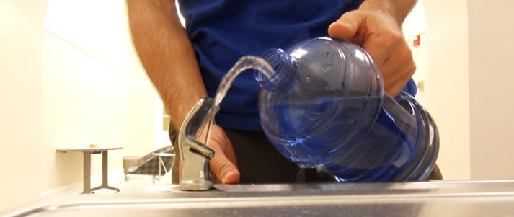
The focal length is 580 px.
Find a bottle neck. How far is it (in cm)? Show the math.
Location: (280, 70)
Edges: (268, 90), (285, 52)
Span in pixels = √((285 - 268)² + (90 - 52)²) = 42 px
Actual span ≈ 4.4 cm
Distance from the camera = focal length · actual span / span in pixels = 580 · 4.4 / 42 = 60.8 cm
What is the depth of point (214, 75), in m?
0.907
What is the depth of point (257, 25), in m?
0.895
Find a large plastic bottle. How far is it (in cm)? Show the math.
Location: (343, 115)
Edges: (257, 72), (432, 166)
Span in pixels = √((432 - 257)² + (166 - 72)²) = 199 px
Actual span ≈ 21.8 cm
Distance from the camera = focal length · actual span / span in pixels = 580 · 21.8 / 199 = 63.5 cm
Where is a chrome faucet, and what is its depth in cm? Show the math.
Location: (196, 146)
Edges: (192, 189), (202, 98)
Span in pixels = √((202 - 192)² + (189 - 98)²) = 92 px
Actual span ≈ 9.4 cm
Distance from the camera = focal length · actual span / span in pixels = 580 · 9.4 / 92 = 59.3 cm
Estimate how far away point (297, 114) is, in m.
0.622
